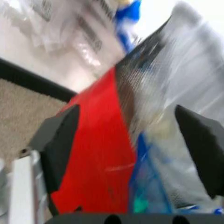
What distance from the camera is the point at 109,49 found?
1.326ft

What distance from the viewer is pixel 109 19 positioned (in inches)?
14.89

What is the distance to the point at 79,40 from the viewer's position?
16.26 inches

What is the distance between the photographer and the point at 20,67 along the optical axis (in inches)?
17.74

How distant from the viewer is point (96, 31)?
39.7 centimetres

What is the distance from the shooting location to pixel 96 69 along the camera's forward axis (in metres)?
0.425

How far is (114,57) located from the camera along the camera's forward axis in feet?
1.337

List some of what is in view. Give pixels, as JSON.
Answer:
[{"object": "bag", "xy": [190, 93]}]

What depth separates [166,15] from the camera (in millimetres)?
385

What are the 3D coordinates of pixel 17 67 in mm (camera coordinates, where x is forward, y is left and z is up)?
(446, 274, 97)
